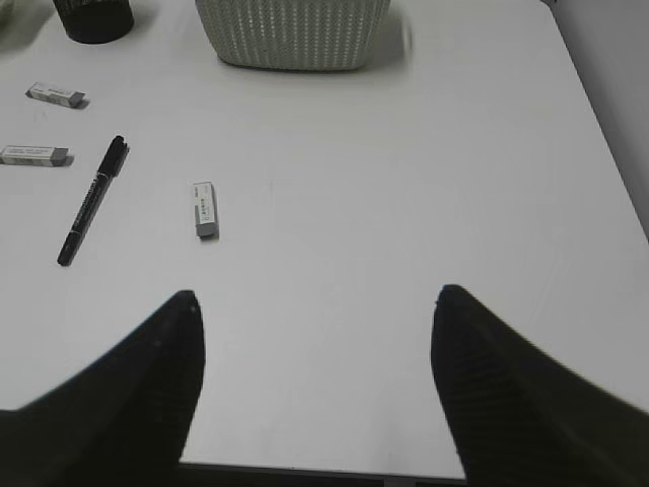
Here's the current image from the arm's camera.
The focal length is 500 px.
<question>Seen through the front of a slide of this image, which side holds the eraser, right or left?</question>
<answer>left</answer>
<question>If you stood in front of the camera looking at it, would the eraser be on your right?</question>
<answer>yes</answer>
